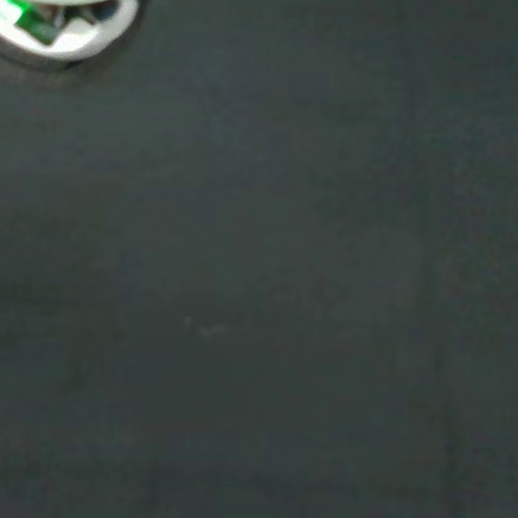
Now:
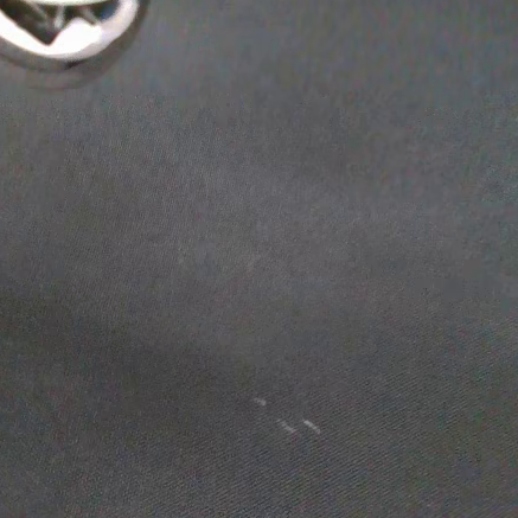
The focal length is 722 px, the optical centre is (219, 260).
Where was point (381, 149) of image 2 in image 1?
[258, 163]
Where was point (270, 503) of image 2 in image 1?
[201, 373]
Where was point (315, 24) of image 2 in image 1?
[210, 90]
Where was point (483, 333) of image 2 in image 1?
[329, 266]
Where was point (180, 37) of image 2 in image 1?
[122, 109]
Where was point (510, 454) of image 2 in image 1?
[349, 333]
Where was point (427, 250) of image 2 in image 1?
[291, 221]
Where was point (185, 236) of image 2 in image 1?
[136, 229]
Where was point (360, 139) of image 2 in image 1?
[245, 158]
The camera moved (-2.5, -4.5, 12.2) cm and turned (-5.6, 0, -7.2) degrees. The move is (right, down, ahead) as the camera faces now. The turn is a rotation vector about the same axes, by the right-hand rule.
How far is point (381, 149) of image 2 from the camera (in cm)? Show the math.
In image 1: (258, 163)
Lens distortion: small
With the camera's turn undone = (258, 163) rotated by (5.6, 0, 7.2) degrees = (275, 96)
Disparity in x = 275 - 381 = -106 px
Pixels from centre = 275 - 219 = 56 px
Depth = (focal length * move right - pixels from centre * move ahead) / disparity = (722 * (-2.5) - 56 * 12.2) / (-106) = (-1805 - 683.2) / (-106) = -2488.2 / (-106) = 23.5 cm
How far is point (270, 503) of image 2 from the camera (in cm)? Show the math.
In image 1: (201, 373)
Lens distortion: small
With the camera's turn undone = (201, 373) rotated by (5.6, 0, 7.2) degrees = (192, 299)
Disparity in y = 299 - 503 = -204 px
Pixels from centre = 299 - 260 = 39 px
Depth = (focal length * move down - pixels from centre * move ahead) / disparity = (722 * (-4.5) - 39 * 12.2) / (-204) = (-3249 - 475.8) / (-204) = -3724.8 / (-204) = 18.3 cm
